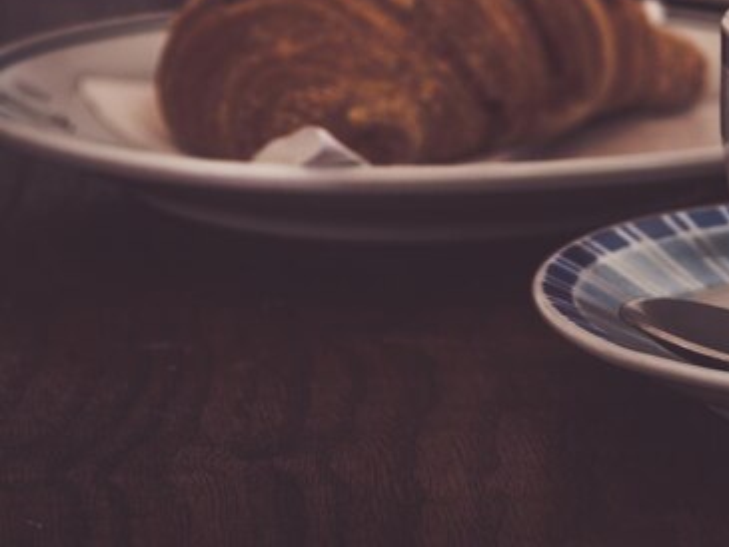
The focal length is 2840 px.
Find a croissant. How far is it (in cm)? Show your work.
Pixel: (404, 34)
Edges: (168, 30), (700, 54)
Apparent size = sqrt((700 - 168)^2 + (54 - 30)^2) = 533 px
Real size: about 12.0 cm
Depth = focal length * real size / apparent size = 2840 * 12.0 / 533 = 63.9 cm
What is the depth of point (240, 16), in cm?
63.6
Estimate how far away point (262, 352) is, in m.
0.518
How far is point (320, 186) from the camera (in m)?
0.547
